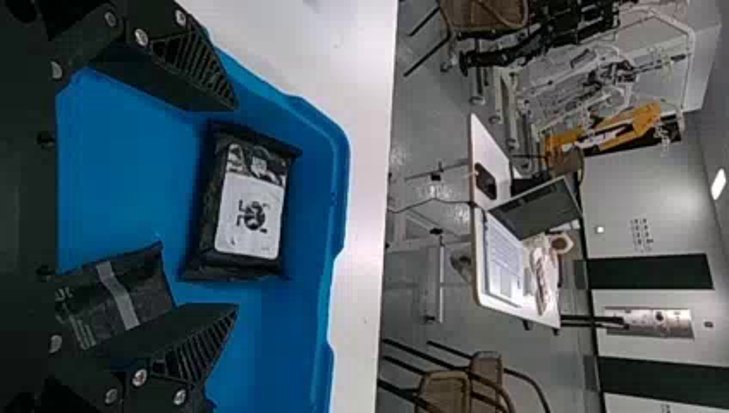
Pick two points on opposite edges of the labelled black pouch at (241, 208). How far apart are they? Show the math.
Physical size ≈ 13.0 cm
Edge pixels: (232, 279), (253, 131)
Apparent size = √((253 − 232)² + (279 − 131)²) = 149 px
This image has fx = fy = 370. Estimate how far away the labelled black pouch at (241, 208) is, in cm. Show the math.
Depth = focal length × physical size / apparent size = 370 × 13.0 / 149 = 32.3 cm
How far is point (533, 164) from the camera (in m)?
5.041
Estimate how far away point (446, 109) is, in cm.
292.9
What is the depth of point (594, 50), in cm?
440.8
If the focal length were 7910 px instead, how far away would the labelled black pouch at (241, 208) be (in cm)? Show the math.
Depth = focal length × physical size / apparent size = 7910 × 13.0 / 149 = 690.1 cm
